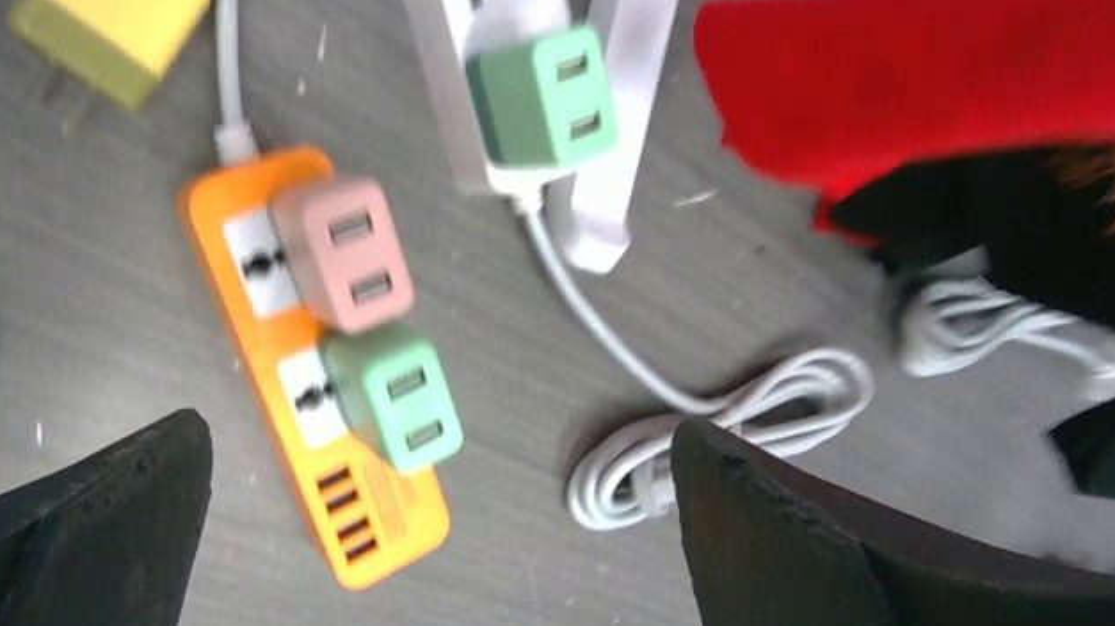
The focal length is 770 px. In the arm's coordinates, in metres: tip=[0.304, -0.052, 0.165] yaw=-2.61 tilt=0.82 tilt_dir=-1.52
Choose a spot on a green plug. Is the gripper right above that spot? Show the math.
Green plug: at (543, 96)
Going straight down, the gripper lands at: (284, 342)
Gap right in the image ≈ 0.069 m
Gap up in the image ≈ 0.076 m
Image right, in the arm's axes = (cos(yaw), sin(yaw)) = (cos(-2.61), sin(-2.61)) = (-0.862, -0.507)
Image up, in the arm's axes = (-sin(yaw), cos(yaw)) = (0.507, -0.862)
Move = gap right · image right + gap up · image up = 0.069 · (-0.862, -0.507) + 0.076 · (0.507, -0.862) = (-0.021, -0.100) m
New position = tip + move = (0.304, -0.052) + (-0.021, -0.100) = (0.283, -0.152) m
Distance to move = √((-0.021)² + (-0.100)²) = 0.102 m
Lined up (within 0.02 m)? 0.102 ≥ 0.02, so no
